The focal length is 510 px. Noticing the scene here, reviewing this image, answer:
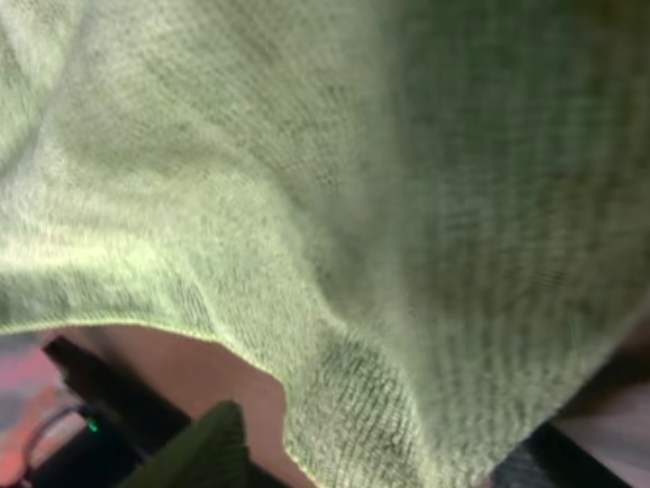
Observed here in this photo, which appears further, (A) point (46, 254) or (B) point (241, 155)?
(A) point (46, 254)

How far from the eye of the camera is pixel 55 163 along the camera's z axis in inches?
4.38

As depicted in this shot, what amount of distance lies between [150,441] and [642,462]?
32.7cm

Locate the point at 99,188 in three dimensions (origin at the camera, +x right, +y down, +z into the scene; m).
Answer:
(-0.048, -0.012, 0.111)

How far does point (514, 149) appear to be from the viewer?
53 millimetres

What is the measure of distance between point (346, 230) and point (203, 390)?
19.5 centimetres

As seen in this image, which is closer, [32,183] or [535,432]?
[535,432]

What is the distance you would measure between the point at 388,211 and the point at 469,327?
18mm

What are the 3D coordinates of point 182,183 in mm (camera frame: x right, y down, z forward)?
(-28, -12, 101)

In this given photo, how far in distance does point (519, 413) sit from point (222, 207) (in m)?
0.065

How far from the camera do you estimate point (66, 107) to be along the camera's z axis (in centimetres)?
10.0

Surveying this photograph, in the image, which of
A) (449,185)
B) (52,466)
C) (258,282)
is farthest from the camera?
(52,466)

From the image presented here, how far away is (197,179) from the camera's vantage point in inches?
3.86

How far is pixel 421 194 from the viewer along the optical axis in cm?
6.1

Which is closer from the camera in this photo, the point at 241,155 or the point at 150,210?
the point at 241,155

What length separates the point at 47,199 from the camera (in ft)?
0.399

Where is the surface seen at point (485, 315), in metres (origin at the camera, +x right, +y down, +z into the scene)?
(0.020, 0.009, 0.061)

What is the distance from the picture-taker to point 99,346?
39.7cm

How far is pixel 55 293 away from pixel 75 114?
0.081 meters

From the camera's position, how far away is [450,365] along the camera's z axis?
65 millimetres

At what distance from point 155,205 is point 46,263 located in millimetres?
60

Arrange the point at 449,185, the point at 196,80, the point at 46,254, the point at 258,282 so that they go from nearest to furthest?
1. the point at 449,185
2. the point at 196,80
3. the point at 258,282
4. the point at 46,254

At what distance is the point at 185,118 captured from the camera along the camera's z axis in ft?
0.283
